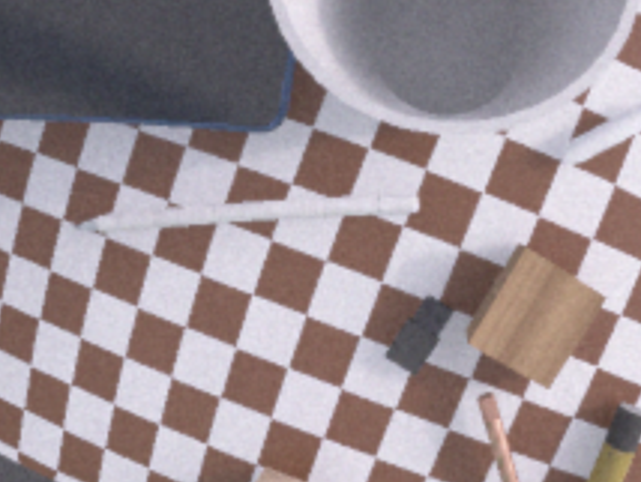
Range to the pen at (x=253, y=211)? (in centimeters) 25.2 centimeters
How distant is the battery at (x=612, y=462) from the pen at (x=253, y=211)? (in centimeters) 17.5 centimeters
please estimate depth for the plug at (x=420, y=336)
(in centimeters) 24.5 centimeters
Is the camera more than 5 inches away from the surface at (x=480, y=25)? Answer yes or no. Yes
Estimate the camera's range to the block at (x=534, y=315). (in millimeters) 223 millimeters
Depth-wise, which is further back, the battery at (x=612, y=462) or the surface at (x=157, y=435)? The surface at (x=157, y=435)
